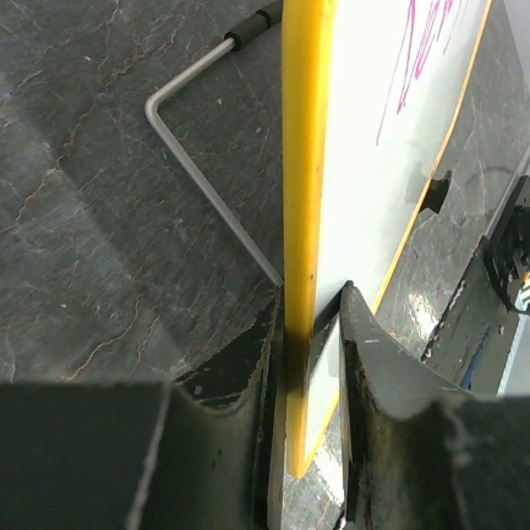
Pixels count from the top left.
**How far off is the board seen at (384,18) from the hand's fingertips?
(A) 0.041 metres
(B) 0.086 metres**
(B) 0.086 metres

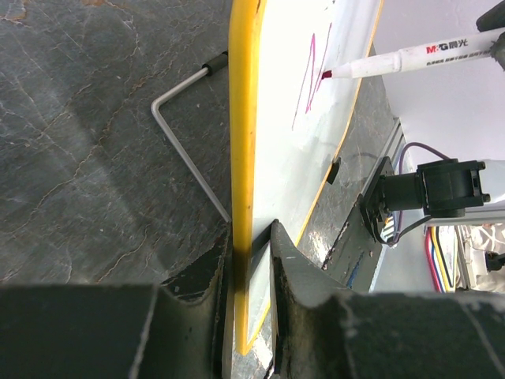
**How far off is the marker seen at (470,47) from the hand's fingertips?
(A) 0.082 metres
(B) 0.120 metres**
(B) 0.120 metres

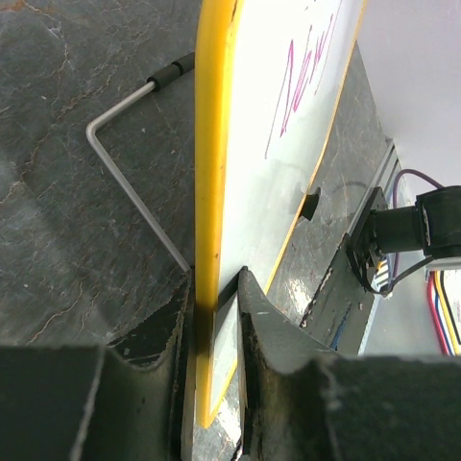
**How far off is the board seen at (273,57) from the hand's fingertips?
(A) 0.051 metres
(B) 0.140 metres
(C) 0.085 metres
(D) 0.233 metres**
(C) 0.085 metres

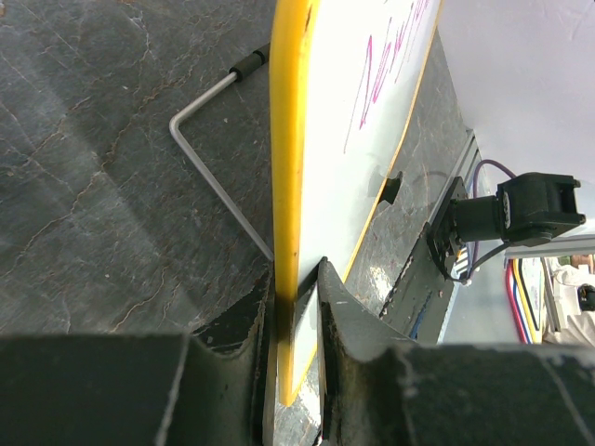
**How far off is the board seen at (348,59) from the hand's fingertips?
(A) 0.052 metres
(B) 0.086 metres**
(B) 0.086 metres

